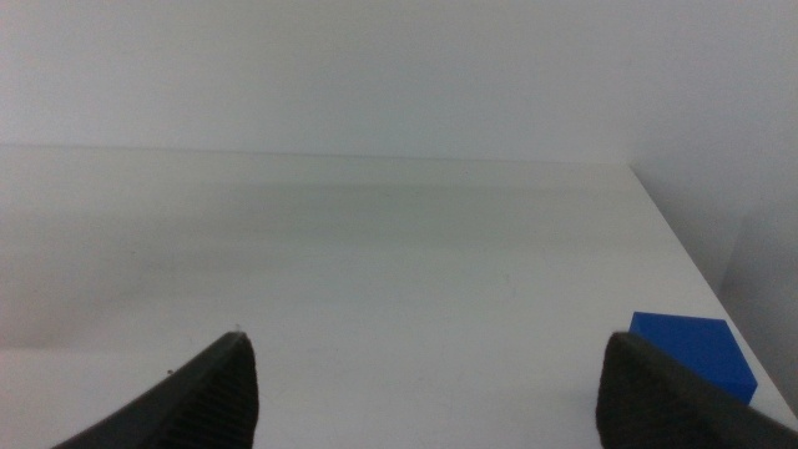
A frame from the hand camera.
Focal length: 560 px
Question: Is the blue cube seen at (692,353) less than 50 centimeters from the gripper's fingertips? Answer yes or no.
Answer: yes

